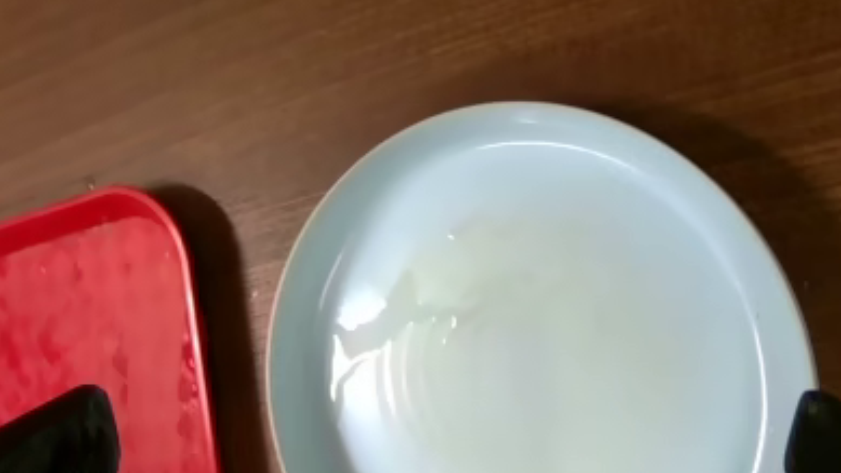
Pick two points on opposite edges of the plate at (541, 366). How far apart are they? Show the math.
Real size ≈ 18.2 cm
Opposite edges: (271, 330), (803, 330)
Size in pixels = 803 − 271 = 532 px
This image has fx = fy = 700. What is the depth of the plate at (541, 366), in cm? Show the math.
Distance from the camera = focal length × real size ÷ size in pixels = 700 × 18.2 ÷ 532 = 23.9 cm
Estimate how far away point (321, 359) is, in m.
0.272
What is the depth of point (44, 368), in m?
0.345
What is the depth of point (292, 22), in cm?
31.3
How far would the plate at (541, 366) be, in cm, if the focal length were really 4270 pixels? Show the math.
Distance from the camera = focal length × real size ÷ size in pixels = 4270 × 18.2 ÷ 532 = 146.1 cm
